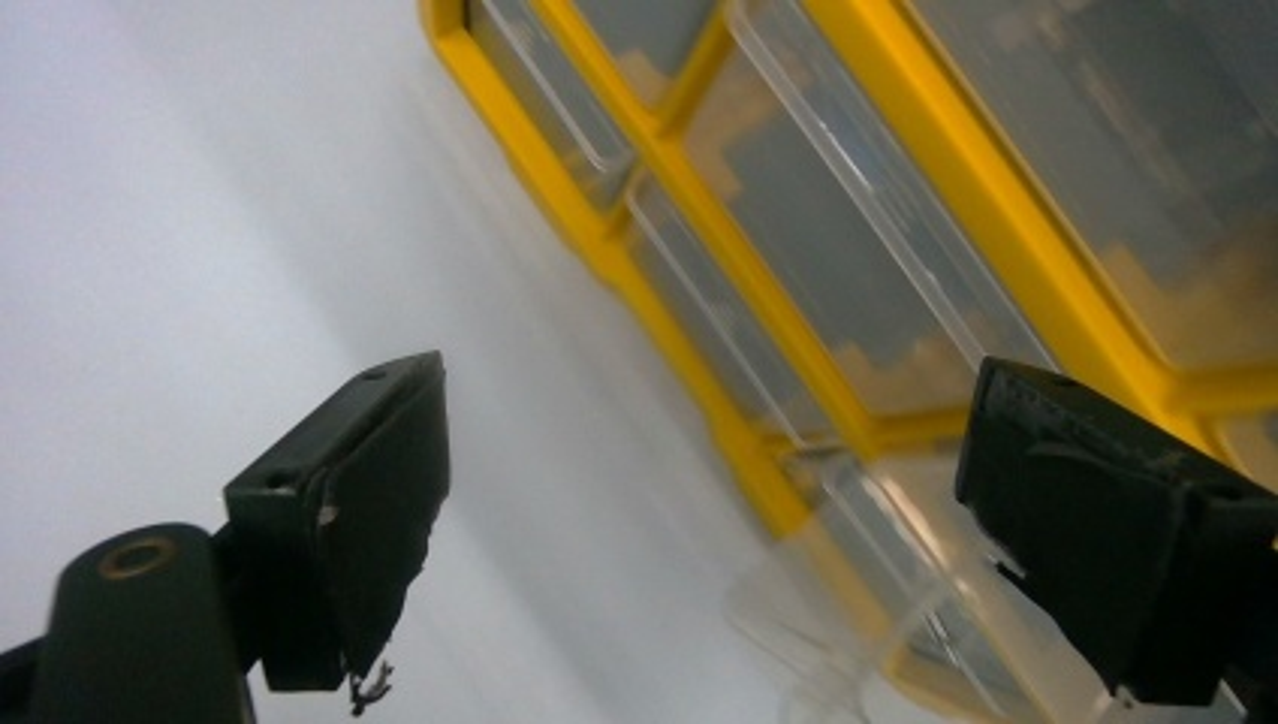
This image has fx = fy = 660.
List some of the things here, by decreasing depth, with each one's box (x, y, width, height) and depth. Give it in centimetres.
clear plastic drawer: [467, 0, 166, 208], 23.7 cm
clear plastic drawer: [627, 175, 208, 274], 23.4 cm
yellow storage organizer: [422, 0, 856, 531], 17.3 cm
clear plastic drawer: [684, 0, 368, 413], 16.6 cm

